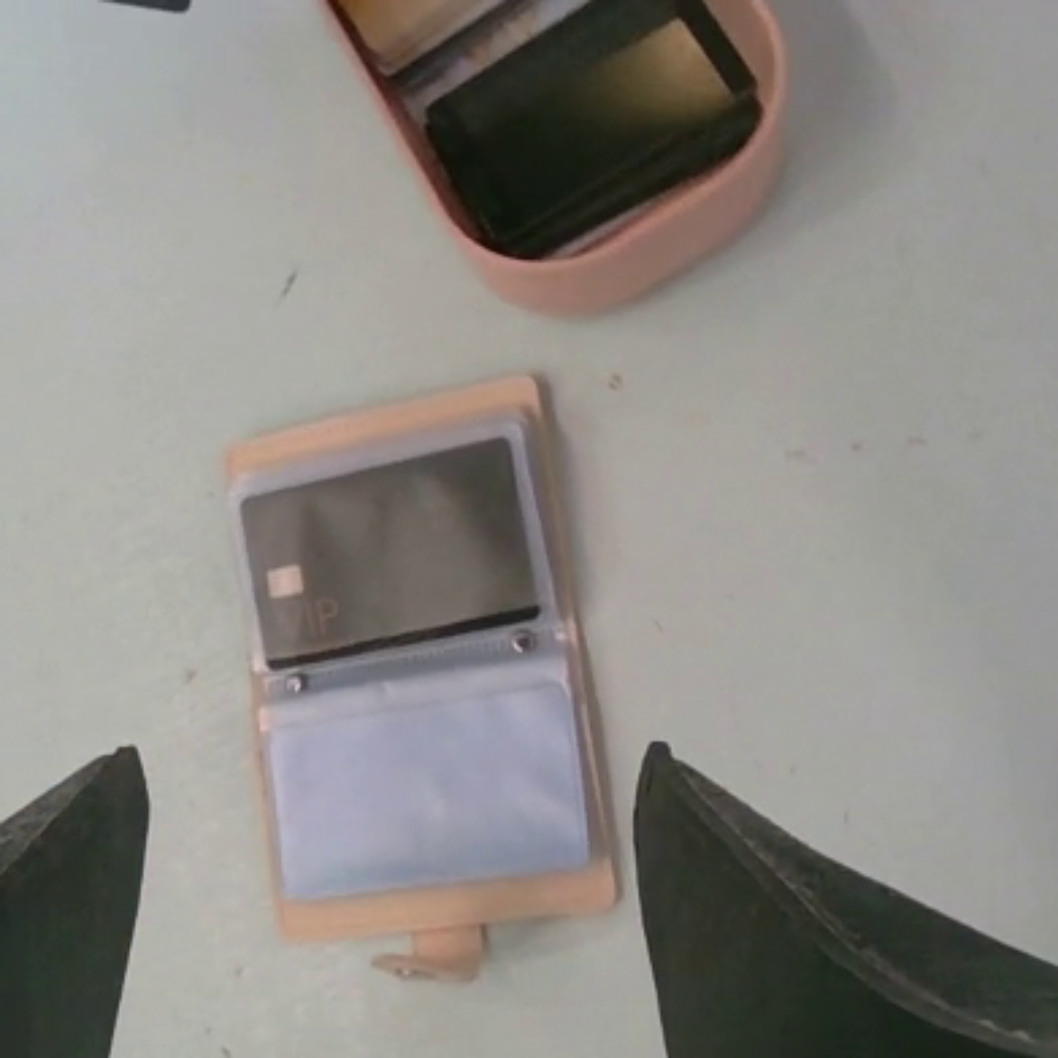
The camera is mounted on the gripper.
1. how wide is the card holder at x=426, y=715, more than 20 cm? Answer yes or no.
No.
